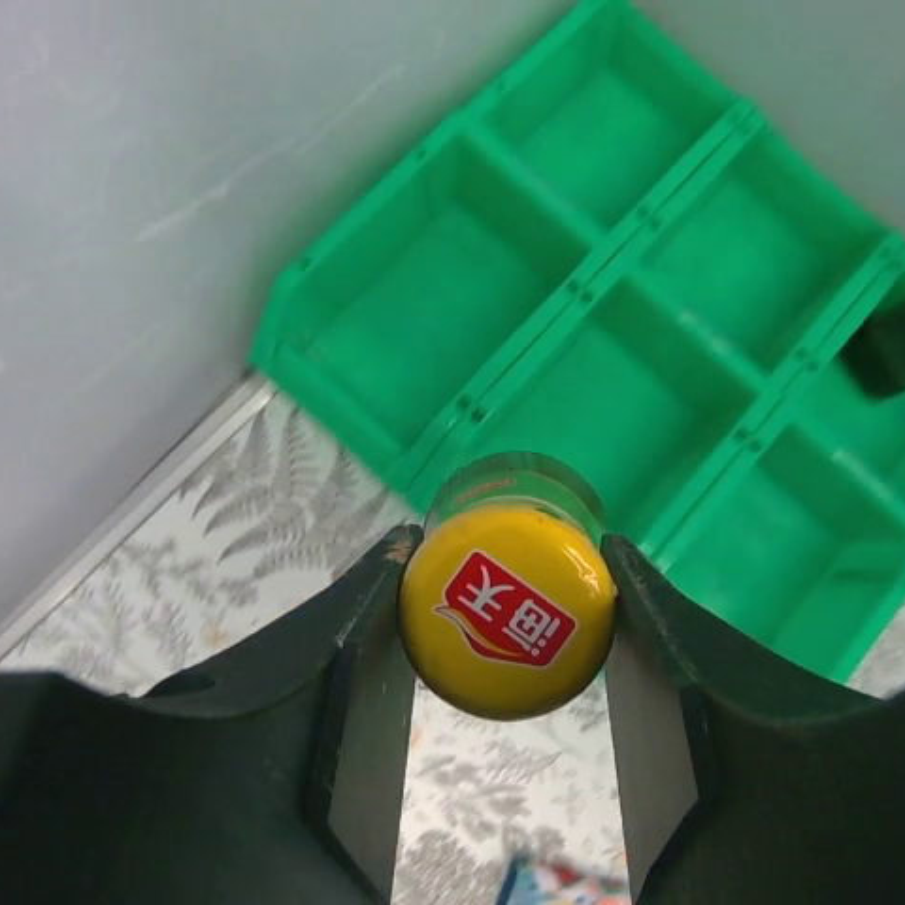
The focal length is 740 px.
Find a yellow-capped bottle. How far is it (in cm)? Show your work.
Pixel: (508, 589)
Endpoints: (404, 586), (613, 586)
Span in pixels = 613 - 404 = 209 px
Real span: about 3.2 cm
Depth = focal length * real span / span in pixels = 740 * 3.2 / 209 = 11.3 cm
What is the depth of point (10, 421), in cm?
32.8
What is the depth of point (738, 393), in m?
0.41
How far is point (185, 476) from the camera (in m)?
0.44
